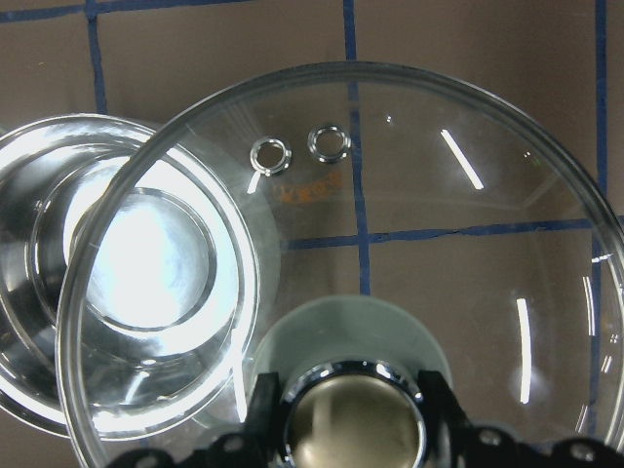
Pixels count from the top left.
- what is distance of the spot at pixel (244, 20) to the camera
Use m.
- 0.423 metres
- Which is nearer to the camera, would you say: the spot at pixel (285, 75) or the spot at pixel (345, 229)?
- The spot at pixel (285, 75)
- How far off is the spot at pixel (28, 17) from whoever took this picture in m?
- 0.423 metres
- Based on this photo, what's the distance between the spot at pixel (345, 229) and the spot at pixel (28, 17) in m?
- 0.363 metres
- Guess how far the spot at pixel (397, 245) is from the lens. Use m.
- 0.448 metres
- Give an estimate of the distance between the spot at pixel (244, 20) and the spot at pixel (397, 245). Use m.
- 0.260 metres
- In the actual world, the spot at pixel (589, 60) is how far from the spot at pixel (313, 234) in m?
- 0.311 metres
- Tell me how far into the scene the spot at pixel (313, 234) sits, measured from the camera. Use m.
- 0.447 metres
